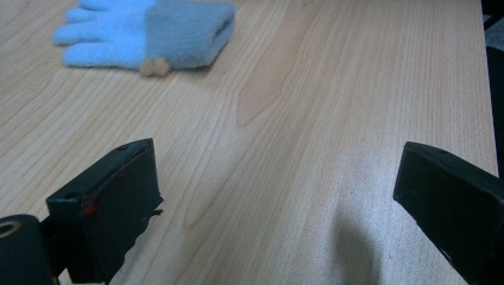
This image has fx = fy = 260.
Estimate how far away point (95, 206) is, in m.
0.062
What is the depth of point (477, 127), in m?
0.137
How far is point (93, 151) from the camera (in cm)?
13.5
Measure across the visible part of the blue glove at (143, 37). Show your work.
Real size: about 12.6 cm
Edges: (54, 37), (228, 37)
Apparent size = 228 - 54 = 174 px
